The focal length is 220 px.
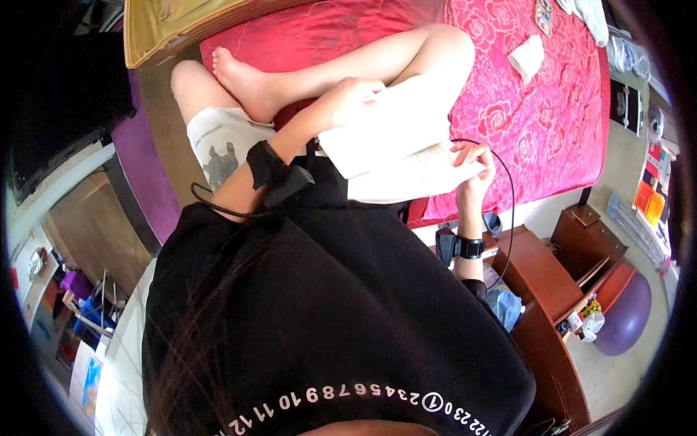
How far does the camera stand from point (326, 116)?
268 millimetres

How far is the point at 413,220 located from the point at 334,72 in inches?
17.92

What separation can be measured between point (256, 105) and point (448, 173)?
384mm

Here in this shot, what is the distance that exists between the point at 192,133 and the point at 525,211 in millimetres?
1826

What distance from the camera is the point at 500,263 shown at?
3.399 feet

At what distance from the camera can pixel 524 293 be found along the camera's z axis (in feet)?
2.713

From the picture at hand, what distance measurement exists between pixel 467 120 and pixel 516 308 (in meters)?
0.933

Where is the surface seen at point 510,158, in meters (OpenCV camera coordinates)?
(0.415, -0.131, 0.436)

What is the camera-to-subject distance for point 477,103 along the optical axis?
39.5cm

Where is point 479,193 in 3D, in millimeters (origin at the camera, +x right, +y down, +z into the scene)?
(214, -27, 309)

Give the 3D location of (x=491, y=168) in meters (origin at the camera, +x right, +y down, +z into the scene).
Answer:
(0.231, -0.067, 0.294)

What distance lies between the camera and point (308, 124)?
0.272 metres

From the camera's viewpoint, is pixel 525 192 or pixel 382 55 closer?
pixel 382 55

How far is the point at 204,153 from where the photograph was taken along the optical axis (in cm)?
37.3

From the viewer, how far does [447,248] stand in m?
0.358

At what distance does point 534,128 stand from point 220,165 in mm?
770

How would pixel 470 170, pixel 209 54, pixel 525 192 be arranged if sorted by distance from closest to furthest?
pixel 470 170
pixel 209 54
pixel 525 192

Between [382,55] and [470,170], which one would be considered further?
[382,55]

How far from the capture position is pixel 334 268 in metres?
0.280

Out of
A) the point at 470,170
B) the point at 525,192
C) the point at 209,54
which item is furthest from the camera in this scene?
the point at 525,192

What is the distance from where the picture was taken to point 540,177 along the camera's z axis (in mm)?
477

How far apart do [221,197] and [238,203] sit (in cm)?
2.9
